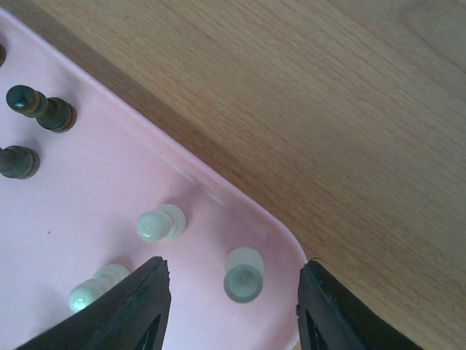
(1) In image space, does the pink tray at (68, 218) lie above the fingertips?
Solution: yes
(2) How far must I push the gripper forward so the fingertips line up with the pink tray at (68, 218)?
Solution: about 3.6 cm
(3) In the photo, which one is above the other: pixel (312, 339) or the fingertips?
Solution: the fingertips
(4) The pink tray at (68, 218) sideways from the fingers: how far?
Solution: left: 7.8 cm
